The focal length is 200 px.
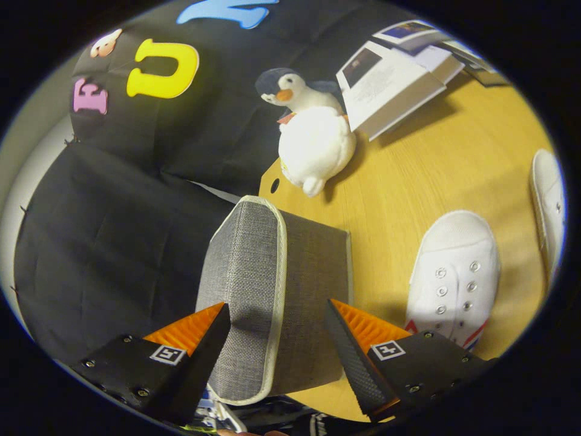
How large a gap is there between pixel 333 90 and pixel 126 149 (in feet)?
3.904

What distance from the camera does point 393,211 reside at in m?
0.238

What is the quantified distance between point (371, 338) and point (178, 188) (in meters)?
1.167

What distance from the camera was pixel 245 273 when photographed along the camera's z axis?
167 millimetres

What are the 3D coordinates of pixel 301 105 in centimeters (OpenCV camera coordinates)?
(2.8, -26.9, 35.0)

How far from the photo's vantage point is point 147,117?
61.9 cm

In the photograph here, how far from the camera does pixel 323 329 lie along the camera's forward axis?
18.4cm

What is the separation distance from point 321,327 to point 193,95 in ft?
2.749

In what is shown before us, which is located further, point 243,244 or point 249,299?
point 243,244

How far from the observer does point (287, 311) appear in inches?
6.72

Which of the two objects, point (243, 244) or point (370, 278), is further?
point (370, 278)

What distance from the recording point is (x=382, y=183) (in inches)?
10.62

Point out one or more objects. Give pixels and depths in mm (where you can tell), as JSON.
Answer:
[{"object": "plush penguin", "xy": [316, 142], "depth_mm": 301}, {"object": "grey fabric storage box", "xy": [301, 267], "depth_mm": 206}, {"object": "black cloth wall", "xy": [113, 242], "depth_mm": 714}, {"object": "wooden table", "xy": [428, 163], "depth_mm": 203}, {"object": "white canvas shoe", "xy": [455, 273]}]

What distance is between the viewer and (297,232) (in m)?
0.226

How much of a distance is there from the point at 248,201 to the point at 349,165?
0.231 meters

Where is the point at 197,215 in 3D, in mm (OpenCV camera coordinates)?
(-501, -21, 993)

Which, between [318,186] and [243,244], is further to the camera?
[318,186]

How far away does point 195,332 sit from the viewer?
0.287 feet
